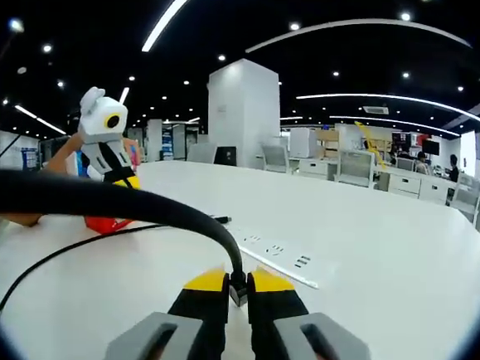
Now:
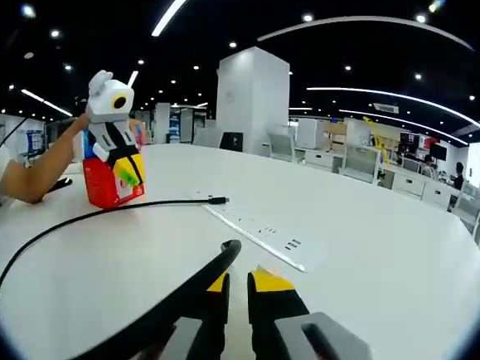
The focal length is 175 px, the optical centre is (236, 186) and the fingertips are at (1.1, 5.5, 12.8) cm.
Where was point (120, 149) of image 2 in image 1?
[115, 171]
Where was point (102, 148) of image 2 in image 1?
[96, 170]
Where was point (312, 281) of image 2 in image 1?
[324, 297]
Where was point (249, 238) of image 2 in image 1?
[257, 258]
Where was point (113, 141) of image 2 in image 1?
[108, 163]
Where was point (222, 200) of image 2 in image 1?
[224, 219]
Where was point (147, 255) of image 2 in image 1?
[147, 277]
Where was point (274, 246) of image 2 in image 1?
[284, 265]
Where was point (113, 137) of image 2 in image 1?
[107, 158]
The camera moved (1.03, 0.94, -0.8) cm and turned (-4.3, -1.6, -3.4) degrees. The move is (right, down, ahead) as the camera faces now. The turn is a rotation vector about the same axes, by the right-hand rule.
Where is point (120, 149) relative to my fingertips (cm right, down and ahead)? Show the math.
Same point in image 1: (115, 171)
Lens distortion: too large to triangulate
Estimated depth ≈ 22.2 cm
Right of the camera ≈ -17.8 cm
Down from the camera ≈ -5.6 cm
Offset = (right, down, depth) − fingertips = (-17.8, -5.6, 22.2) − (1.1, 5.5, 12.8) = (-18.9, -11.1, 9.4) cm
Would closing now pinch that exact spot? no
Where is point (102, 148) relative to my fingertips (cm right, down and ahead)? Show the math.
Same point in image 1: (96, 170)
Lens distortion: too large to triangulate
Estimated depth ≈ 20.0 cm
Right of the camera ≈ -20.0 cm
Down from the camera ≈ -5.7 cm
Offset = (right, down, depth) − fingertips = (-20.0, -5.7, 20.0) − (1.1, 5.5, 12.8) = (-21.1, -11.2, 7.2) cm
Would closing now pinch that exact spot? no
